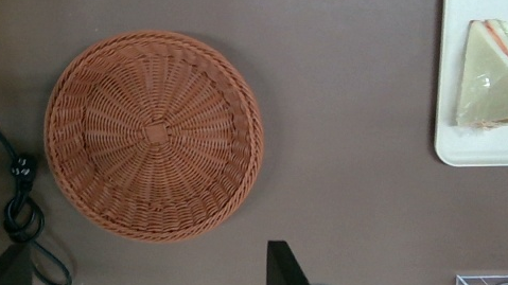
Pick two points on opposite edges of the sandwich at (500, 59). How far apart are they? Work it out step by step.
Physical size ≈ 14.1 cm
Edge pixels: (500, 20), (500, 125)
Apparent size = 125 - 20 = 105 px
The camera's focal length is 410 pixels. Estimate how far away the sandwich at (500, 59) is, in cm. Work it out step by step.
Depth = focal length * physical size / apparent size = 410 * 14.1 / 105 = 55.1 cm
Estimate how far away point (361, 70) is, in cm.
56.9
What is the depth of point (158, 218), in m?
0.59
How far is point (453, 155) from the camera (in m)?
0.58
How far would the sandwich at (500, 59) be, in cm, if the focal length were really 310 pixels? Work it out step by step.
Depth = focal length * physical size / apparent size = 310 * 14.1 / 105 = 41.6 cm
